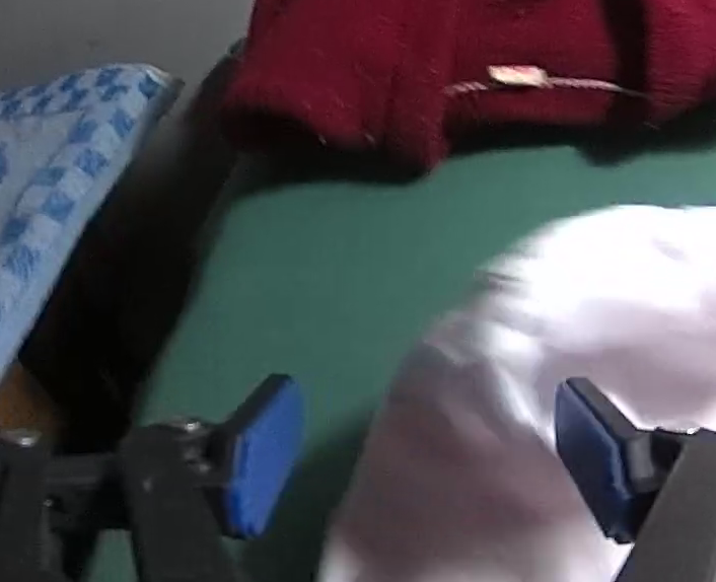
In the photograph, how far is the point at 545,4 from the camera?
0.342 meters

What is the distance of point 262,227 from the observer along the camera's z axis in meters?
0.352

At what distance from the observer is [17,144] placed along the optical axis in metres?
0.491

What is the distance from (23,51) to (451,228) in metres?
0.476

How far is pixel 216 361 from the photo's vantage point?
0.303 meters

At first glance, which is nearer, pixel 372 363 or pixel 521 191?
pixel 372 363

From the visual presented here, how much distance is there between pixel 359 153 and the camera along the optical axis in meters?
0.370

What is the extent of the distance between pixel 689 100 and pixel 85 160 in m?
0.359

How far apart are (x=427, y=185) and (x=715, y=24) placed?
154 millimetres

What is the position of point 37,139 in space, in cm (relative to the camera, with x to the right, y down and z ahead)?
(-22.7, -10.1, 48.9)

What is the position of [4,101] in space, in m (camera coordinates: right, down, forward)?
(-0.288, -0.144, 0.548)

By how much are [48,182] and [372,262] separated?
0.801 ft

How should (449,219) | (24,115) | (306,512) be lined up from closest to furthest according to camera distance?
(306,512) < (449,219) < (24,115)

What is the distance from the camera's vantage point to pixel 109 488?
9.9 cm

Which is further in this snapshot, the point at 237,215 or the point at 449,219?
the point at 237,215

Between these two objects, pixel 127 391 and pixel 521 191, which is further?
pixel 127 391

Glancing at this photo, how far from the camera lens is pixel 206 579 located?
2.77 inches

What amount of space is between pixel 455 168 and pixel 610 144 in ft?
0.243

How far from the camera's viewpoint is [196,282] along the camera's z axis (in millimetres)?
342

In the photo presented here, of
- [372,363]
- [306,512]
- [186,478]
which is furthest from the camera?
[372,363]

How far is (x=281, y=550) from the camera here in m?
0.240

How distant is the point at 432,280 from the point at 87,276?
38.5cm

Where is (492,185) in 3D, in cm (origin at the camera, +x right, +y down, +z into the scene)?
(6.0, -4.8, 33.4)
